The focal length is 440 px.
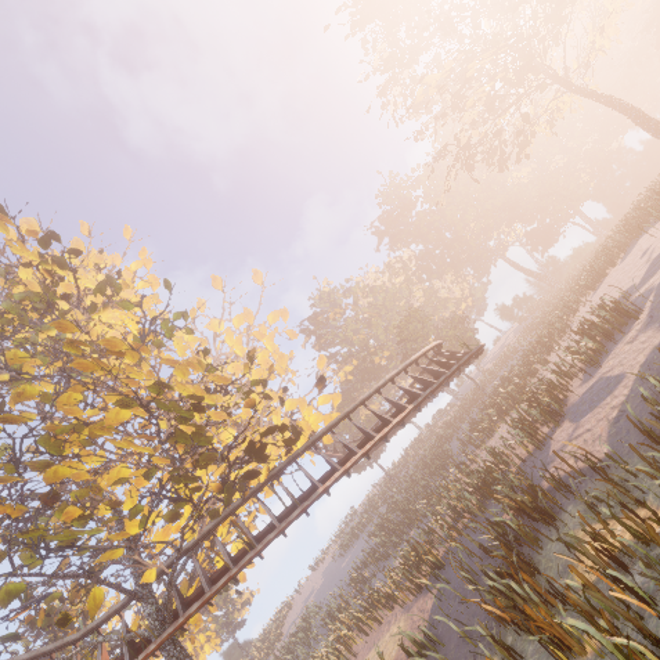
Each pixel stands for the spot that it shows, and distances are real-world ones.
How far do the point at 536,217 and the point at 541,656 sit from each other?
64.1 m

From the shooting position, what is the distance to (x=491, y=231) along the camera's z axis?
65635mm

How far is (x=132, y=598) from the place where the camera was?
13872 millimetres

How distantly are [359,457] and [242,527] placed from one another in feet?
15.0

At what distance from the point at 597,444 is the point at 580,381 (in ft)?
20.3

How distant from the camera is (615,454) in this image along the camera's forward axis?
9.86 metres

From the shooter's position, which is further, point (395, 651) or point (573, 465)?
point (395, 651)

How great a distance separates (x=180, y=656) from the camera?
13.2 metres

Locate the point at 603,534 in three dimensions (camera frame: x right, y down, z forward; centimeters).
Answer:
(558, 417, 841)

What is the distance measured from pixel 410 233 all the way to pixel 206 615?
177 ft

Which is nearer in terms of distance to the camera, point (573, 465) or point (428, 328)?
point (573, 465)

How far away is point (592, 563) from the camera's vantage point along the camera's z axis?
8.13 m

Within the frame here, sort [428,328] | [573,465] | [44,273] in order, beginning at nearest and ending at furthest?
[573,465] → [44,273] → [428,328]

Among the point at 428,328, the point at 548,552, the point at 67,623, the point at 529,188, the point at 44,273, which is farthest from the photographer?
the point at 529,188

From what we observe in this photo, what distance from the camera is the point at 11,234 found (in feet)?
62.3

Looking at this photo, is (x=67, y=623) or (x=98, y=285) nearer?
(x=67, y=623)

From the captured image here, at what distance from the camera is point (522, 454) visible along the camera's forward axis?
17.0 meters

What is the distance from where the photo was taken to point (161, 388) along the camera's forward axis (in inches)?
416

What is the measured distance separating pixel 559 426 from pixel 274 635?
159 feet

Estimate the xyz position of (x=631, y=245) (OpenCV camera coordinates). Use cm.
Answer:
(1896, -527, 2599)

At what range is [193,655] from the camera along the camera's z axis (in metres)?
30.6

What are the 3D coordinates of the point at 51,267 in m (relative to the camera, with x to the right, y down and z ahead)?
(-9.90, -2.22, 17.15)

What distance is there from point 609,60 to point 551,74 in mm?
35320
